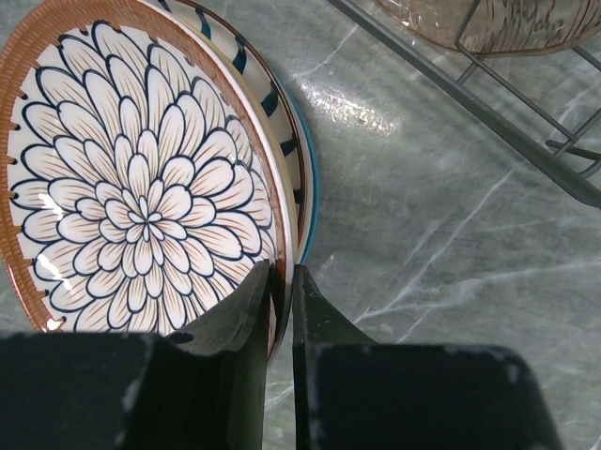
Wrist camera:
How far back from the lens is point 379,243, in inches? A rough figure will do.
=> ~9in
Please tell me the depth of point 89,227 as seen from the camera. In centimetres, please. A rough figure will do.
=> ~22cm
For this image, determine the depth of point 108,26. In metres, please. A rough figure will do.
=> ~0.17m
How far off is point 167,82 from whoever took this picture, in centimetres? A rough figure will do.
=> ~18cm
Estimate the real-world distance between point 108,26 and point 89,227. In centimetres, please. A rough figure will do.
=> ~11cm
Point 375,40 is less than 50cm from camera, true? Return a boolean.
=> true
